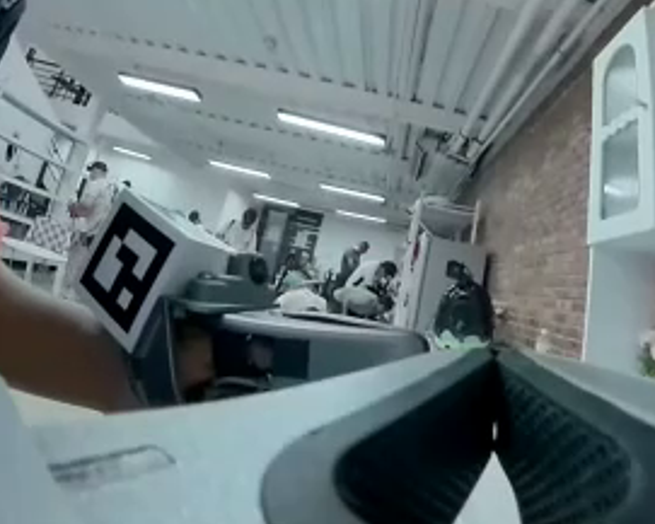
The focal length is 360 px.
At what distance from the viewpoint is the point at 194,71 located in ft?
13.42

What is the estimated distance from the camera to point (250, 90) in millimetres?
4150

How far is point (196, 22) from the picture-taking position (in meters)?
3.38

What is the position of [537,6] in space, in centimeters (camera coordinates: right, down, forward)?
(95.9, -128.2, 131.6)

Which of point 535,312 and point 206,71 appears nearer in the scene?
point 535,312

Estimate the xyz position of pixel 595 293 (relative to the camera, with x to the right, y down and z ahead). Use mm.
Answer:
(691, 125, 818)

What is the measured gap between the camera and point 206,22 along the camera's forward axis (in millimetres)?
3322

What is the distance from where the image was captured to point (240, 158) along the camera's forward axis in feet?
20.91

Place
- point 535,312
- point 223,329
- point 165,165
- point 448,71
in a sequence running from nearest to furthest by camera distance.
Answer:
point 223,329
point 535,312
point 448,71
point 165,165

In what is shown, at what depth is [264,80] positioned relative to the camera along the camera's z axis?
3943 mm

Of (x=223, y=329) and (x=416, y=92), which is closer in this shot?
(x=223, y=329)

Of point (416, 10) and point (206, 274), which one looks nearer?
point (206, 274)

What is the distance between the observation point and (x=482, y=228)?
352.3 centimetres

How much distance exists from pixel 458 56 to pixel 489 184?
1.46 meters

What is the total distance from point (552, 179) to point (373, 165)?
12.071 feet

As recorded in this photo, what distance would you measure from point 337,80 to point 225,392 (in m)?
3.98

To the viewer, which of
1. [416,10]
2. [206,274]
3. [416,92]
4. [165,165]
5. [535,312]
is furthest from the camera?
[165,165]

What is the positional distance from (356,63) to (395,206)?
9.125 feet

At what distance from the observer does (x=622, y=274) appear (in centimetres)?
80.5

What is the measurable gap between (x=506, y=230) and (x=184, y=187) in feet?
18.63

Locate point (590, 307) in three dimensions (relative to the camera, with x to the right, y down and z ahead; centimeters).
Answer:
(67.3, 16.3, 82.3)

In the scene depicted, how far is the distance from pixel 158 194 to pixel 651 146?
7.09 meters

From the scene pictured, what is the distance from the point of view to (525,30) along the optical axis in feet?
4.99
